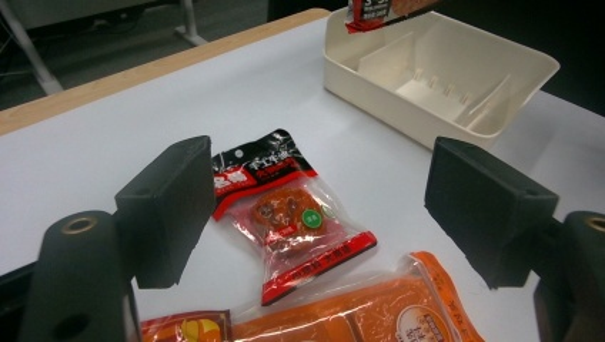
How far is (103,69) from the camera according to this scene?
1525 millimetres

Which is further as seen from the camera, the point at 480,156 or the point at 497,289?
the point at 497,289

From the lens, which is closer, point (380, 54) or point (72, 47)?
point (380, 54)

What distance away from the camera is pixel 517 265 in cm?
7.6

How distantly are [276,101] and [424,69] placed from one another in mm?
217

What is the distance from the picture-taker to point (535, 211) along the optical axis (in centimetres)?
7.0

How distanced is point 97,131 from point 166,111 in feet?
0.241

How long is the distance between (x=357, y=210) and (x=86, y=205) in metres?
0.241

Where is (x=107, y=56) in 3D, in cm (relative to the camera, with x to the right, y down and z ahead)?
(-101.7, -60.2, 160.5)

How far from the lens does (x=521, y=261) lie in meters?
0.075

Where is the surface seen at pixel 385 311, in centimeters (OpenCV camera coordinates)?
(5.7, 9.6, 21.1)

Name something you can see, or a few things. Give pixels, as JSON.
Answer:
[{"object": "small red-and-black clear sauce packet", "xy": [290, 217]}]

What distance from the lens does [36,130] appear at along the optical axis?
0.325 m

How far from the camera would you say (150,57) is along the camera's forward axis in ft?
5.330

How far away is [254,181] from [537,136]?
0.364 metres

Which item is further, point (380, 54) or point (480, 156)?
point (380, 54)

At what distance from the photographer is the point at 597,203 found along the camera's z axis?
324 millimetres

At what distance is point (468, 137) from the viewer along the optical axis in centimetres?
30.3
